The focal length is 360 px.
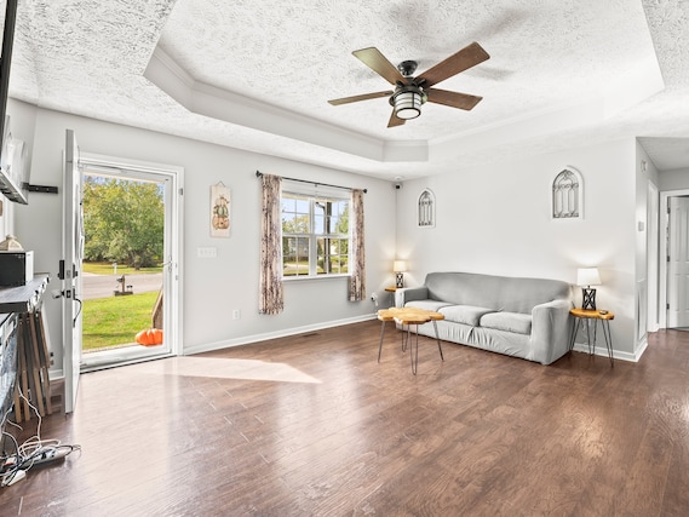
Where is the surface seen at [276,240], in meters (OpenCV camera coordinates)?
(-0.93, -0.25, 4.88)

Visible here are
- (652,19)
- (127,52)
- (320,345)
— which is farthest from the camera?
(320,345)

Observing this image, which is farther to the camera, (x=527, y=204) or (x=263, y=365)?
(x=527, y=204)

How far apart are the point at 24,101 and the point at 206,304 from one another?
254 cm

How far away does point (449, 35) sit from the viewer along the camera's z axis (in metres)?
2.57

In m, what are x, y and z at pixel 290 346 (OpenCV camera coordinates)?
(-0.69, 1.12, 4.49)

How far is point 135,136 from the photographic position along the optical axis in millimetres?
3739

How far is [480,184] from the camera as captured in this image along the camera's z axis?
5390 millimetres

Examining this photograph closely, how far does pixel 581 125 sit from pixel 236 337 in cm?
456

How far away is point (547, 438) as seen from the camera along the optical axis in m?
2.35

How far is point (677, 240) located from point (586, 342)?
285 centimetres

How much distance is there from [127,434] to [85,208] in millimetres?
3204

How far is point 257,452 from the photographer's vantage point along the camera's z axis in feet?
7.17

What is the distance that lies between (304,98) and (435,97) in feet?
4.54

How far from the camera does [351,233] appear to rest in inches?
232

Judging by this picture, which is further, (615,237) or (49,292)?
(615,237)

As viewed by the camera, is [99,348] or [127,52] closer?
[127,52]

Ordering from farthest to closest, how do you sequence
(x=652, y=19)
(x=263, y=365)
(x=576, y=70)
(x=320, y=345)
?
(x=320, y=345)
(x=263, y=365)
(x=576, y=70)
(x=652, y=19)

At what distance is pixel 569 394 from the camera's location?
10.1 feet

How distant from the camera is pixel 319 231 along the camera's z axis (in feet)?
18.4

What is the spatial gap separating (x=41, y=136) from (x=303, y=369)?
3.29 m

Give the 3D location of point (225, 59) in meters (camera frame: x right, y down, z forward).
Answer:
(-0.96, -1.60, 2.88)

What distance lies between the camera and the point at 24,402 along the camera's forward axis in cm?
256
